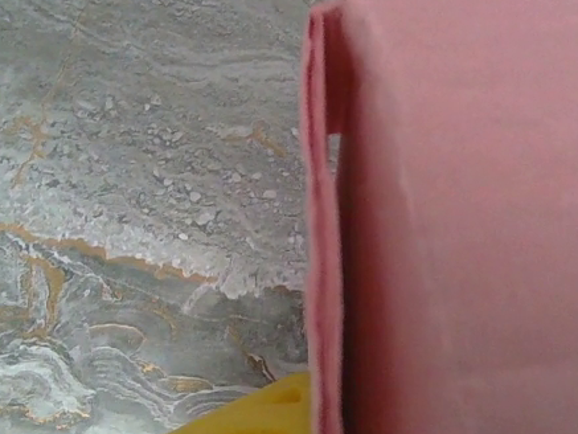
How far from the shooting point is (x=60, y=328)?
0.539ft

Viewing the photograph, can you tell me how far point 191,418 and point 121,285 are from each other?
51mm

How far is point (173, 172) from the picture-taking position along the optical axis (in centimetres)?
16.8

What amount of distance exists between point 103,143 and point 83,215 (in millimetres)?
23

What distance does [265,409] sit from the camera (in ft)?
0.250

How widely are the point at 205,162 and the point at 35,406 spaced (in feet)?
0.300

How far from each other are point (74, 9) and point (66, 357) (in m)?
0.105

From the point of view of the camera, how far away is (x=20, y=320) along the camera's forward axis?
16.1cm

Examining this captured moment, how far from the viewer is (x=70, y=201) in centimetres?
16.2

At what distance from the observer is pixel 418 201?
0.070 m

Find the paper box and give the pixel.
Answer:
(533, 222)

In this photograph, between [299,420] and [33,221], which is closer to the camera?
[299,420]

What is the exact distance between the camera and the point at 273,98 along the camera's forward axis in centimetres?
17.4

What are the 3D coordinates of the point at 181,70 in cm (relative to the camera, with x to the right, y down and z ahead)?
(-3.4, -4.6, 16.6)

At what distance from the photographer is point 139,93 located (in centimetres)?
16.4

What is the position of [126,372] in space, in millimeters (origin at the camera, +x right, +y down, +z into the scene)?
(-52, 50, 170)
